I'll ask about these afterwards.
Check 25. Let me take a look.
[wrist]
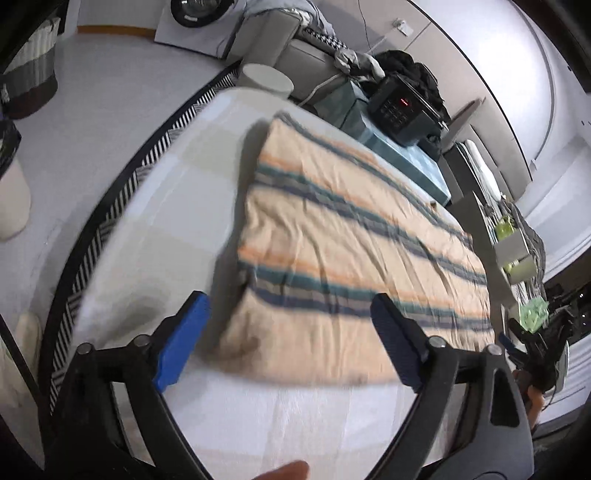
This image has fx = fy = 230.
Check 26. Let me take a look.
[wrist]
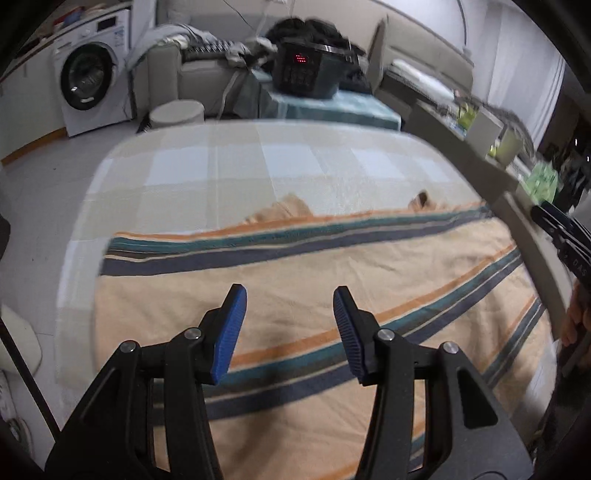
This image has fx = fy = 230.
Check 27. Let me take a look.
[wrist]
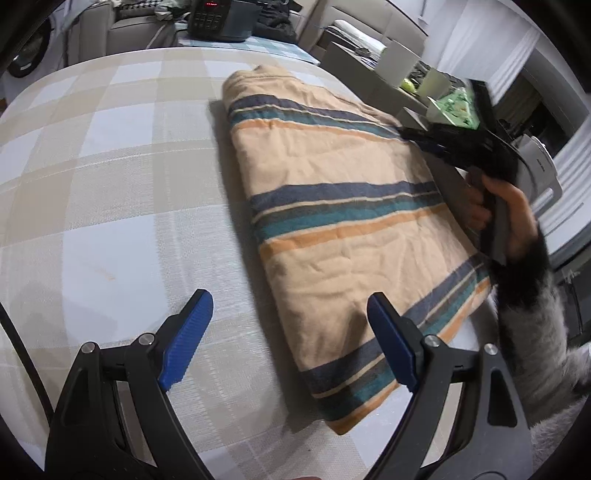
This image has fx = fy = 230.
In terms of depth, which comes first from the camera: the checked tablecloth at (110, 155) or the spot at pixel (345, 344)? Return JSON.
{"result": "spot at pixel (345, 344)"}
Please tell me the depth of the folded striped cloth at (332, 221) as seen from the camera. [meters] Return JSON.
{"result_m": 0.153}
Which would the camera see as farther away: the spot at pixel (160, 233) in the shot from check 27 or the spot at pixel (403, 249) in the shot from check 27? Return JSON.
{"result": "spot at pixel (403, 249) in the shot from check 27"}
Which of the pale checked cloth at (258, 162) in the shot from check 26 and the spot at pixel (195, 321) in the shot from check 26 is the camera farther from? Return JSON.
{"result": "pale checked cloth at (258, 162) in the shot from check 26"}
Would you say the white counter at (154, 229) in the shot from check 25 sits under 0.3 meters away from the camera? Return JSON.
{"result": true}
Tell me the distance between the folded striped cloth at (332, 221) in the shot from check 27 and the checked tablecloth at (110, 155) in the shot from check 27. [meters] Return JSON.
{"result_m": 0.193}
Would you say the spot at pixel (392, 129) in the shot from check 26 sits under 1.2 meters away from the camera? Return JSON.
{"result": true}
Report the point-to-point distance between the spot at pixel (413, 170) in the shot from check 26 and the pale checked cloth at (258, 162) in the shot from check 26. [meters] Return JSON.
{"result_m": 0.283}
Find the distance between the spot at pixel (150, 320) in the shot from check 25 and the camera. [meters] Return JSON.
{"result_m": 0.130}
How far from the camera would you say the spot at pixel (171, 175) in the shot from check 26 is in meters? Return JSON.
{"result_m": 0.250}
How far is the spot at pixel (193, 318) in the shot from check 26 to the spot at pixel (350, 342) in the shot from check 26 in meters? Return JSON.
{"result_m": 0.103}
